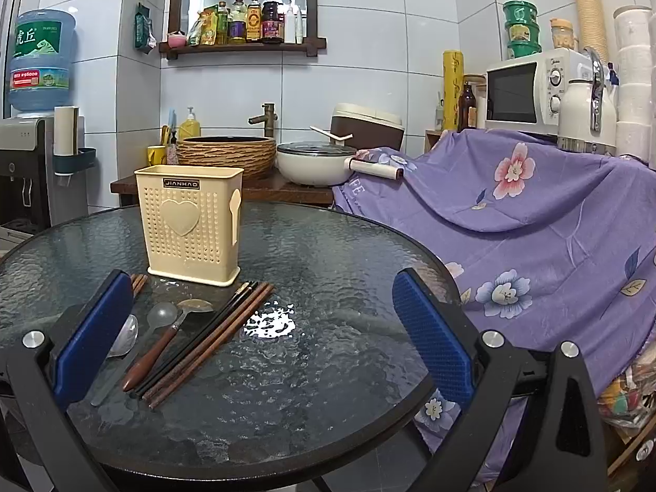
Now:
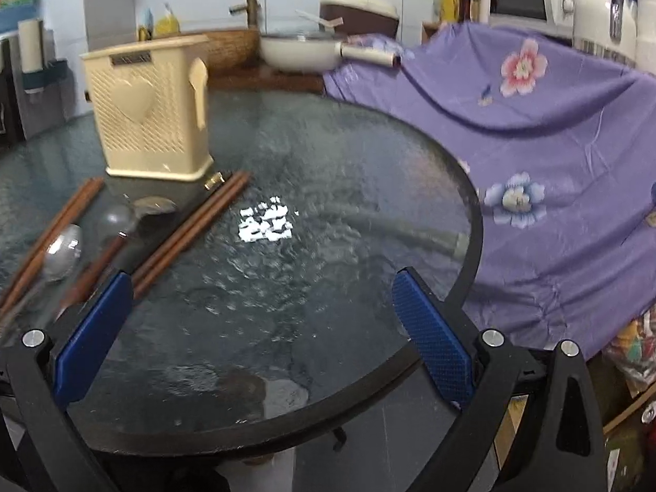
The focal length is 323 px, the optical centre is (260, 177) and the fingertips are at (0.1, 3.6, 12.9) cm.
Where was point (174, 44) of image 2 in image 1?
[218, 175]
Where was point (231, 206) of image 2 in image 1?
[259, 310]
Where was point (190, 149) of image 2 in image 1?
[225, 262]
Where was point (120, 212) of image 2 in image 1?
[168, 308]
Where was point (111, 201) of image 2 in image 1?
[158, 298]
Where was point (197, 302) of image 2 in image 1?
[236, 380]
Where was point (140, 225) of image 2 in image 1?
[186, 320]
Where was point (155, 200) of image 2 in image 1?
[197, 301]
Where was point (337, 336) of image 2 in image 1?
[342, 403]
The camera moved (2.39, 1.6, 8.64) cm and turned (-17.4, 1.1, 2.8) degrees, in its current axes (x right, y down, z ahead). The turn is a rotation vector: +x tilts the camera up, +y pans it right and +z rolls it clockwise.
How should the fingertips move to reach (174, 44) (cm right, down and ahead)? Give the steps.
Same point in image 1: (218, 175)
Lens distortion: too large to triangulate
Depth ≈ 28.8 cm
Right of the camera ≈ -8.4 cm
Down from the camera ≈ -12.9 cm
From the fingertips = (right, down, depth) − fingertips = (-8.4, -12.9, 28.8) − (0.1, 3.6, 12.9) = (-8.5, -16.5, 15.9) cm
Between the fingers? no
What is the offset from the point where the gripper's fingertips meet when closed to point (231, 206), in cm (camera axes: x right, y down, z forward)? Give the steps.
Same point in image 1: (259, 310)
Lens distortion: small
With the camera's turn undone = (259, 310) rotated by (17.4, -1.1, -2.8) degrees = (257, 205)
Disparity in x = 257 − 231 = 26 px
Pixels from centre = 257 − 260 = -3 px
Depth = (focal length × move right − pixels from centre × move ahead) ÷ disparity = (323 × 2.39 − (-3) × 8.64) ÷ 26 = (771.97 − (-25.92)) ÷ 26 = 797.89 ÷ 26 = 30.7 cm
Right of the camera = (x − centre x) × depth ÷ focal length = (231 − 260) × 30.7 ÷ 323 = -2.8 cm
Down from the camera = (y − centre y) × depth ÷ focal length = (206 − 177) × 30.7 ÷ 323 = 2.8 cm
From the fingertips = (right, down, depth) − fingertips = (-2.8, 2.8, 30.7) − (0.1, 3.6, 12.9) = (-2.9, -0.8, 17.8) cm
Between the fingers? no
